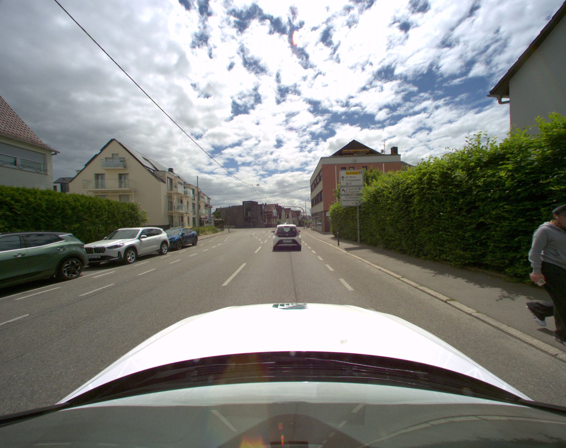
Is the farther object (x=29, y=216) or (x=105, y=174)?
(x=105, y=174)

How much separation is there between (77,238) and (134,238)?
254cm

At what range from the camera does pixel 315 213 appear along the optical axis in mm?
39631

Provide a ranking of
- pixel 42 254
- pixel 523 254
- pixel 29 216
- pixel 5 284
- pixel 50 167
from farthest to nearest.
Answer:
pixel 50 167 → pixel 29 216 → pixel 42 254 → pixel 5 284 → pixel 523 254

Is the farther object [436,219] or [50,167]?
[50,167]

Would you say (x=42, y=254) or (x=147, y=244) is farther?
(x=147, y=244)

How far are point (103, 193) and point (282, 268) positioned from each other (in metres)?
31.4

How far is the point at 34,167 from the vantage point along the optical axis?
14987 millimetres

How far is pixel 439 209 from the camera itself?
6.32 m

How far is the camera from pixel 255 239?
67.5ft

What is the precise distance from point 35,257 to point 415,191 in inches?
462

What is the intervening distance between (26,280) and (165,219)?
25.5 metres

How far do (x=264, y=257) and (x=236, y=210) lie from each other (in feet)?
237

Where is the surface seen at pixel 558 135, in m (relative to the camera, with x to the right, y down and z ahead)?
(4.69, -1.48, 3.65)

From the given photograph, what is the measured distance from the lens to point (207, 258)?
9873mm

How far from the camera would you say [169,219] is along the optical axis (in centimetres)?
3086

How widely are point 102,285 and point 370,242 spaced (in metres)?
11.8

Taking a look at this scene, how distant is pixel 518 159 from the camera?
441 cm

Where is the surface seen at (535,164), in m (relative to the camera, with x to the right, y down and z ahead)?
(4.63, -1.06, 3.95)

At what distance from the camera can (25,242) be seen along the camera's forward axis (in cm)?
592

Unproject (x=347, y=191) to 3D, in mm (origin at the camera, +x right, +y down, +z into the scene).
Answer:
(3804, -1965, 13309)

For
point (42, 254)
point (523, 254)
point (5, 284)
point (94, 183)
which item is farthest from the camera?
point (94, 183)

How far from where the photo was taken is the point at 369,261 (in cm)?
790
